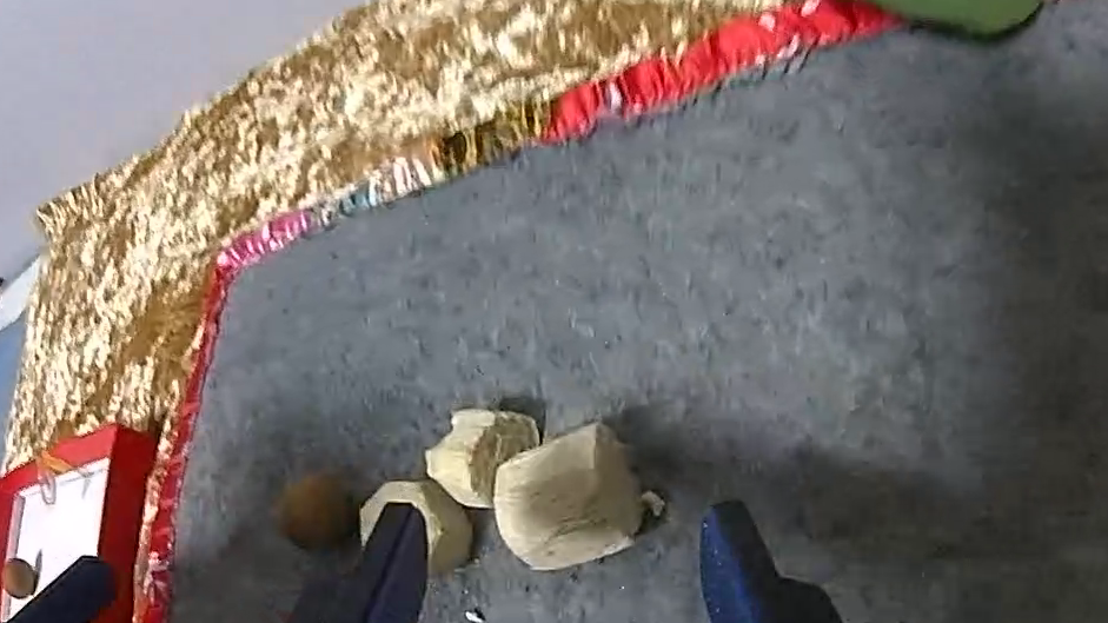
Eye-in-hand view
Rotating the image by a half turn, which half holds the brown fruit at pixel <316, 512>, right or left?
a. right
b. left

a

If someone looked at this image through the back of the sheet, on which side of the beige chunk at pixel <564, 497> would they see the brown fruit at pixel <316, 512>, left or right?
a. left
b. right

b

